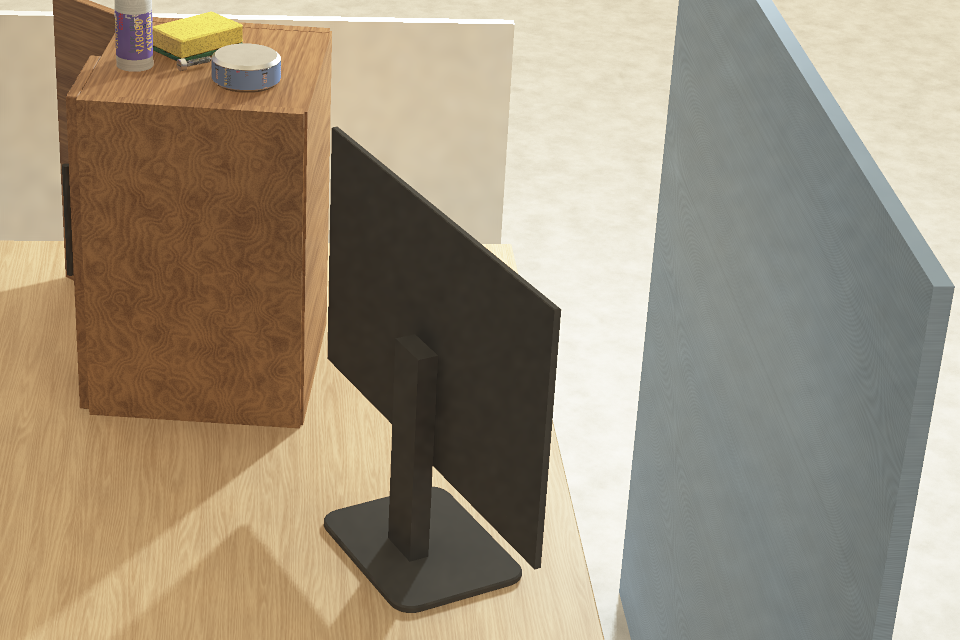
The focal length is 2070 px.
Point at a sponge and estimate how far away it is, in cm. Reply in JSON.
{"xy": [196, 36], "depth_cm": 261.2}
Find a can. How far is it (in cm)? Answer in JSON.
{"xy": [246, 68], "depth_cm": 251.8}
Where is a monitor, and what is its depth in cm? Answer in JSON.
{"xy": [438, 388], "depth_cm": 232.1}
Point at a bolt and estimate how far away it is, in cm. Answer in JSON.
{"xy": [185, 64], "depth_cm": 258.0}
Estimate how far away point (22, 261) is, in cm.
307.0
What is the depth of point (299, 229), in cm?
255.5
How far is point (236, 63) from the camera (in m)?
2.52
